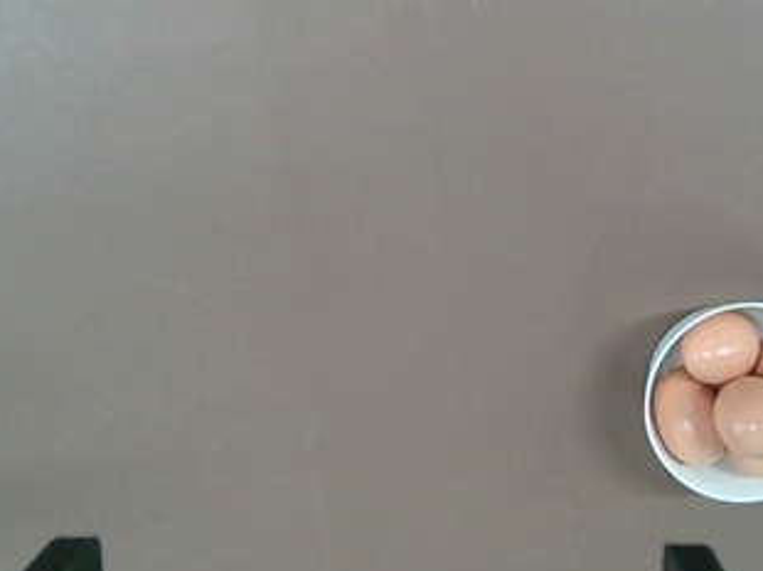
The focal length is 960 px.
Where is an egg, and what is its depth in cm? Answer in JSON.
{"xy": [719, 348], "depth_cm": 53.2}
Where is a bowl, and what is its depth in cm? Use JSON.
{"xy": [719, 483], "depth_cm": 54.7}
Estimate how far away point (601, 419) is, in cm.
58.7
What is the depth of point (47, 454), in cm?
58.9
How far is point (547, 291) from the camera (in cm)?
57.5
